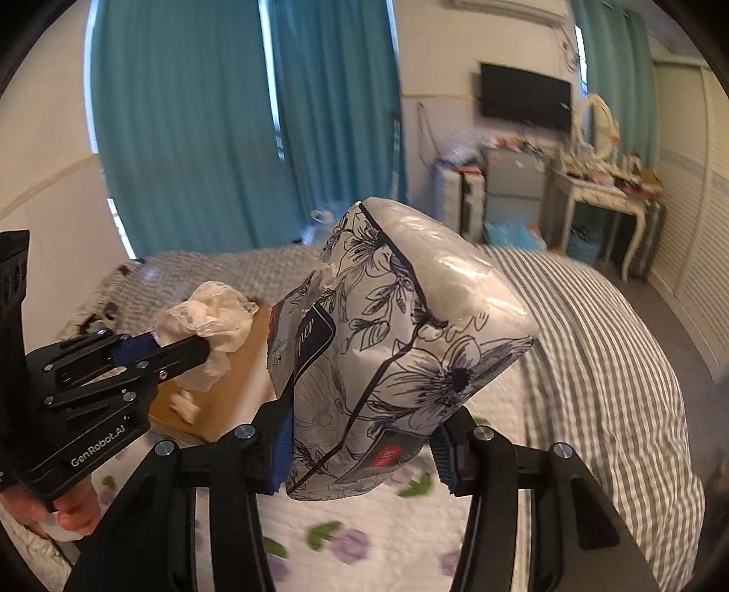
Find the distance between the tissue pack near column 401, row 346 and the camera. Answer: 6.9 cm
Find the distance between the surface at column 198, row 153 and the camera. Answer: 108.8 cm
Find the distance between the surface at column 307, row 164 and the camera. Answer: 201.1 cm
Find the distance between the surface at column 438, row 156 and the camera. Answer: 179.1 cm
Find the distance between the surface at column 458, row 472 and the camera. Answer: 6.5 cm
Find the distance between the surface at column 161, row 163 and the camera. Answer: 88.4 cm
